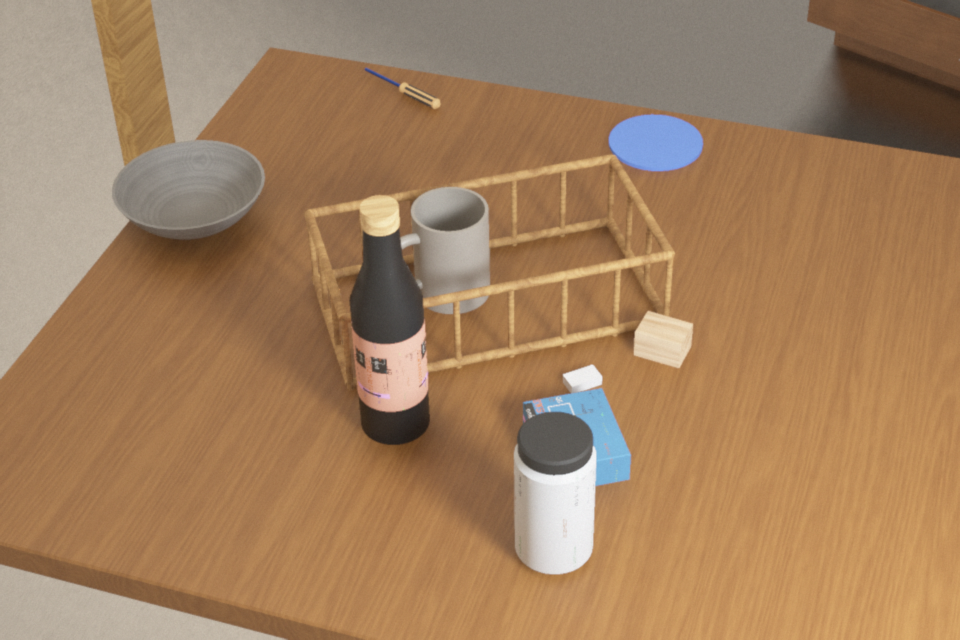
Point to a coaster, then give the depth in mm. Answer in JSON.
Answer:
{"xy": [655, 142], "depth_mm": 1693}

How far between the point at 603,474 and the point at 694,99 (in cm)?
223.9

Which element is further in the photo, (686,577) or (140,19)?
(140,19)

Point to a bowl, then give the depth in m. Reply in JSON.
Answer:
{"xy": [188, 188], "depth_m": 1.645}

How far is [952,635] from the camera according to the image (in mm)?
1201

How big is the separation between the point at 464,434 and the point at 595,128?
1.585 feet

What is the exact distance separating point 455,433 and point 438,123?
47.7 centimetres

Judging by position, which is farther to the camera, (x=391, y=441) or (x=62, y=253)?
(x=62, y=253)

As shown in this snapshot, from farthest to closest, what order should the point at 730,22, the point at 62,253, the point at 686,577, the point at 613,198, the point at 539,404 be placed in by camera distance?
the point at 730,22 > the point at 62,253 > the point at 613,198 > the point at 539,404 > the point at 686,577

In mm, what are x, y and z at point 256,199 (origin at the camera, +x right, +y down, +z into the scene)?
(-221, -119, 1578)

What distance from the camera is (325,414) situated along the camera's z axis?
4.577 ft

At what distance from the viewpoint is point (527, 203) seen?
162.2 centimetres

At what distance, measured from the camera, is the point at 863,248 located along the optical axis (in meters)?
1.556

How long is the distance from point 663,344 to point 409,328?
10.15 inches

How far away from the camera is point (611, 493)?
1317 millimetres

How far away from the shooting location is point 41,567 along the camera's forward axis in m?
1.293

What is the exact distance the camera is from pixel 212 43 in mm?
3660

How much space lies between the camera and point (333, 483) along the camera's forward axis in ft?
4.371

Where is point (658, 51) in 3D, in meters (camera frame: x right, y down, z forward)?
(0.401, -0.604, 3.594)
